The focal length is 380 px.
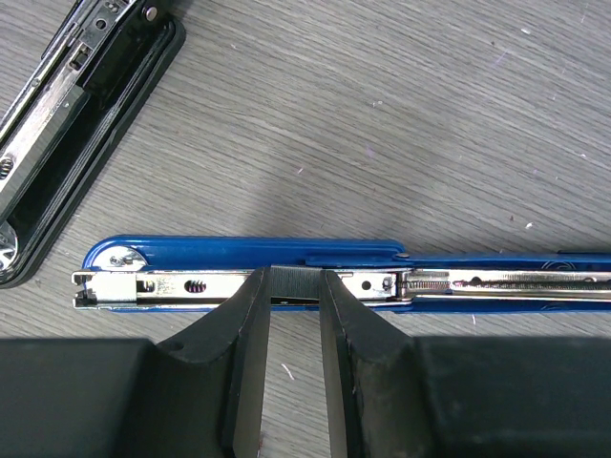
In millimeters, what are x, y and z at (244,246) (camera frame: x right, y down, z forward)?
(-25, 6, 170)

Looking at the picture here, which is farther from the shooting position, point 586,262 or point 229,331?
point 586,262

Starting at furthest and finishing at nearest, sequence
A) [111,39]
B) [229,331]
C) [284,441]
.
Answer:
1. [284,441]
2. [111,39]
3. [229,331]

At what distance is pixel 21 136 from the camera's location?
0.151 meters

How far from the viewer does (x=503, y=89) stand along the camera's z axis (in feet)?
0.575

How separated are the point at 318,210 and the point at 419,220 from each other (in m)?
0.049

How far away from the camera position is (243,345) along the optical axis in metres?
0.075

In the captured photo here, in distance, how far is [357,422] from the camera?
0.198 ft

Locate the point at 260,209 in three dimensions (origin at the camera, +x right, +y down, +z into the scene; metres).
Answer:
(-0.019, -0.011, 0.180)

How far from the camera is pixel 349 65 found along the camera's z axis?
175 mm

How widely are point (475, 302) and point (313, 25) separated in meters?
0.146

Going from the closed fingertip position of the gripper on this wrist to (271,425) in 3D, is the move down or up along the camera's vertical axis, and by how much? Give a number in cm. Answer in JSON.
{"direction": "down", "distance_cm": 7.9}

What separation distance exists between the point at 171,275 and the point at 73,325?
0.075m

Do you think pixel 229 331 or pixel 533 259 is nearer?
pixel 229 331

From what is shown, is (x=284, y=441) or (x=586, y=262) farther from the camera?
(x=284, y=441)

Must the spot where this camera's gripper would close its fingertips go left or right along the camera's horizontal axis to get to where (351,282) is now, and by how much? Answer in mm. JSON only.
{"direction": "right", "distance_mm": 23}

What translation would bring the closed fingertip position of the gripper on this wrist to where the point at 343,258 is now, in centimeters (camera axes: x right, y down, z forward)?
(2.1, -0.7, 1.8)

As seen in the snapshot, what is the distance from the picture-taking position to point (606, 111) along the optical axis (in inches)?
6.91

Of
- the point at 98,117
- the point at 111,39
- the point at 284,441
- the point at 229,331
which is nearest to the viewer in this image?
the point at 229,331

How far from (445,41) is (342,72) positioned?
0.050 m

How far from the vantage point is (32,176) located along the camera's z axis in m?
0.158

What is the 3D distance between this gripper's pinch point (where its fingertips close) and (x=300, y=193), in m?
0.048

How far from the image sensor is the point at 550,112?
176 mm

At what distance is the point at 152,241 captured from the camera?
17.1cm

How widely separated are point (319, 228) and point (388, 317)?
0.180 feet

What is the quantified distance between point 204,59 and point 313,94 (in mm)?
54

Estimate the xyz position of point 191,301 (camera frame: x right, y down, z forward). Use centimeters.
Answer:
(-4.5, 2.8, 15.4)
